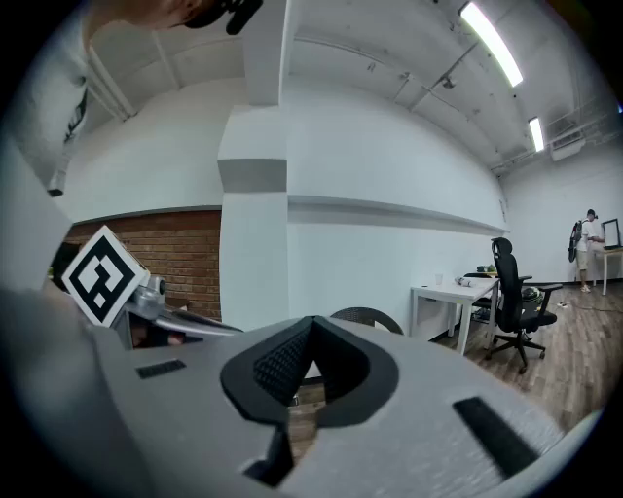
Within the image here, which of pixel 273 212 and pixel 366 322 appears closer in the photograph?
pixel 273 212

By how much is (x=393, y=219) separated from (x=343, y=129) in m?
0.949

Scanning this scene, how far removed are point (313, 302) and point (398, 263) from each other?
853 mm

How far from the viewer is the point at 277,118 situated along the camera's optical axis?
0.798 metres

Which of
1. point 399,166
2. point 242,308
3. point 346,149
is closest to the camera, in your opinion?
point 242,308

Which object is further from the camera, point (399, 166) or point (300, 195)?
point (399, 166)

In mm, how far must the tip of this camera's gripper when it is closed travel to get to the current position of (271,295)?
802

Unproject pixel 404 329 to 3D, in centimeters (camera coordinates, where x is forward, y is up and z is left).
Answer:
(119.0, -82.1, -89.7)

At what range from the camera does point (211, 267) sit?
95.3 cm

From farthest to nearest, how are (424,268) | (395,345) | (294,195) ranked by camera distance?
(424,268) > (294,195) > (395,345)

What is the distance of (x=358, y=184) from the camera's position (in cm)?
105.8

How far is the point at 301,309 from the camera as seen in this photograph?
103.3 centimetres

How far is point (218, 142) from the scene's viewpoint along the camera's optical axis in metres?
0.910

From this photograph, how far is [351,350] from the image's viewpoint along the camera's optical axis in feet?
0.220

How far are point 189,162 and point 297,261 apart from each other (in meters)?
1.154

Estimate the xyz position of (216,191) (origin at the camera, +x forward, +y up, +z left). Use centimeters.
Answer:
(88.2, 37.9, 66.7)

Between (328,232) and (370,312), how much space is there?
0.705m

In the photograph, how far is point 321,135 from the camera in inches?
41.18

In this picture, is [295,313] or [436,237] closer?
[295,313]

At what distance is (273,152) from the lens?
29.89 inches

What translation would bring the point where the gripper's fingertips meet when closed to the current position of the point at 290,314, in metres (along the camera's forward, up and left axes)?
(0.908, -0.455, 0.156)

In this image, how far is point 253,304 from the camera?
80.6 centimetres

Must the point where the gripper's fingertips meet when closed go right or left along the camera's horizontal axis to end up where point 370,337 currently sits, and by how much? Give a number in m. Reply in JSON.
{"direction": "right", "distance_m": 0.040}

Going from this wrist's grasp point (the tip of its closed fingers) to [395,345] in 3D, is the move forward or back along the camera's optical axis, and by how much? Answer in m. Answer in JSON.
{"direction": "back", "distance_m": 0.044}

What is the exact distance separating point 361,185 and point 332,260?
2.055 ft

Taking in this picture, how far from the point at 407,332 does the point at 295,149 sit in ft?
6.323

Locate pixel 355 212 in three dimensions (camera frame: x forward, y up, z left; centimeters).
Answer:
(121.6, 28.3, -36.8)
